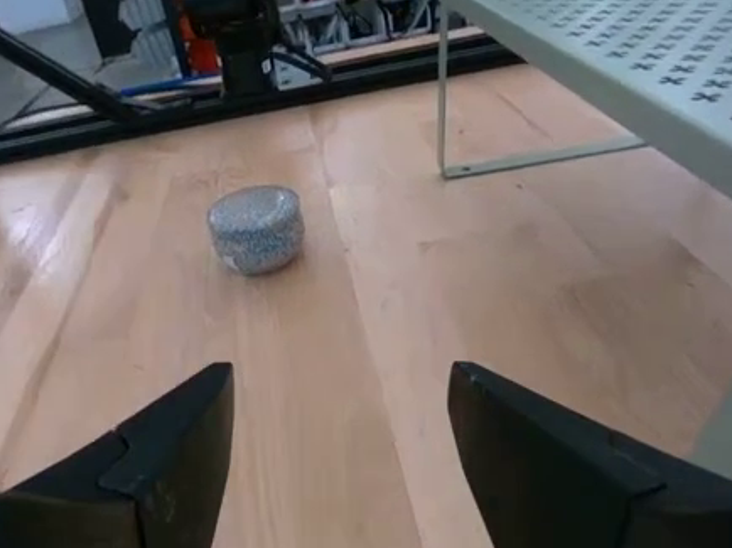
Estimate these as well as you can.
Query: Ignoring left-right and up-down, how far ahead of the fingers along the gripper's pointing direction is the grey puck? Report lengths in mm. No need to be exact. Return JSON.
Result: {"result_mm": 230}
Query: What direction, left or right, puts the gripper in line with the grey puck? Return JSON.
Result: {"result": "left"}
